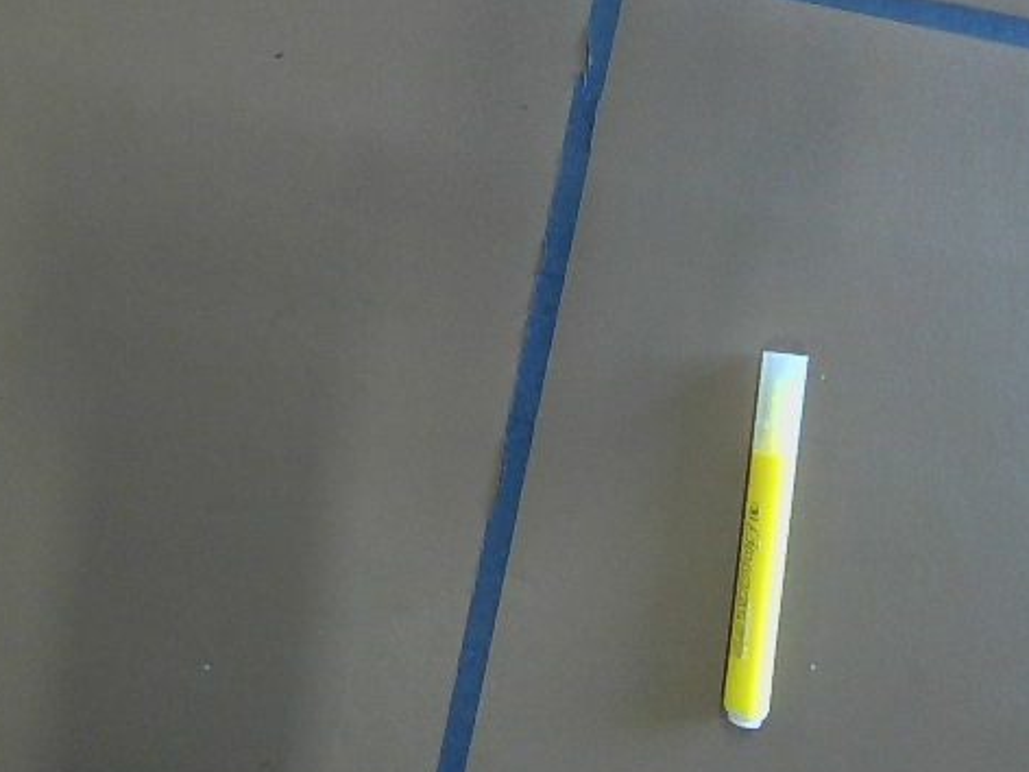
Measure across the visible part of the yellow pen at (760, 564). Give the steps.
True span: about 13.3 cm
Endpoints: (743, 727), (784, 354)
Apparent span = sqrt((784 - 743)^2 + (727 - 354)^2) = 375 px
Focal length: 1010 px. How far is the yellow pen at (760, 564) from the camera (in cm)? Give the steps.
Distance = focal length * true span / apparent span = 1010 * 13.3 / 375 = 35.8 cm
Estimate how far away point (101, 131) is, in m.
0.35
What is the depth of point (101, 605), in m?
0.36
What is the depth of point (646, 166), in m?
0.36
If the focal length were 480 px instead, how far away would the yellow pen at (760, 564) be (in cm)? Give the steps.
Distance = focal length * true span / apparent span = 480 * 13.3 / 375 = 17.0 cm
